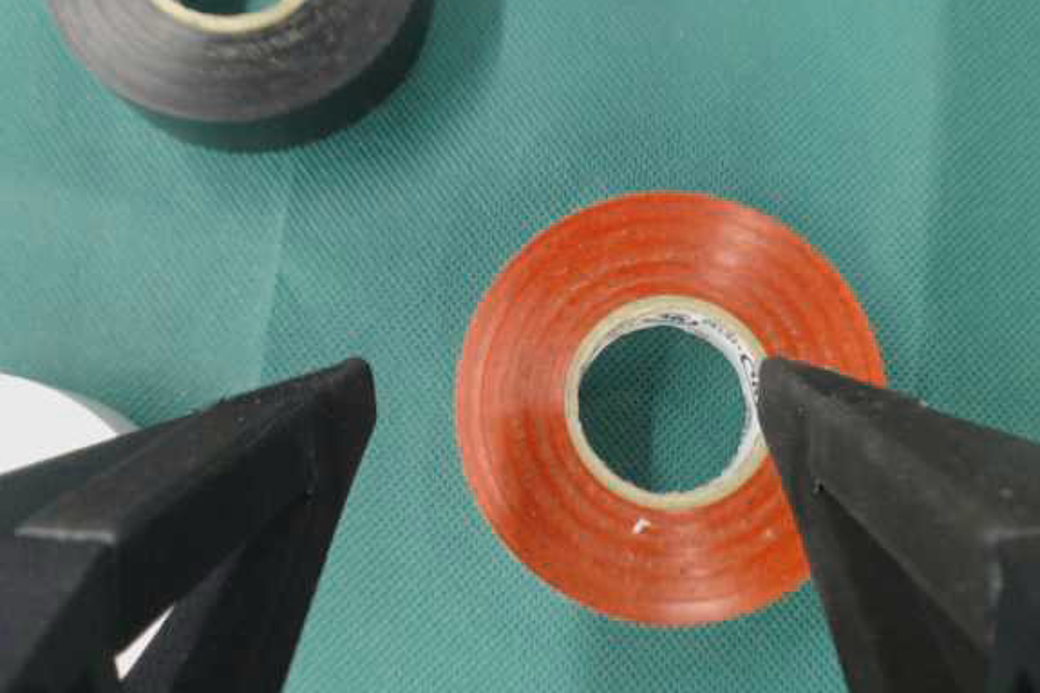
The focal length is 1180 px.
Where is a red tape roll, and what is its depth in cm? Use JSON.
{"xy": [706, 266], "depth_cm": 20.2}
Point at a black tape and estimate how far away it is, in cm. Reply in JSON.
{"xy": [279, 85], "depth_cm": 20.4}
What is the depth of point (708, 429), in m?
0.213
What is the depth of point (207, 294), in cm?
21.6
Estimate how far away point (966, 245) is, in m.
0.220
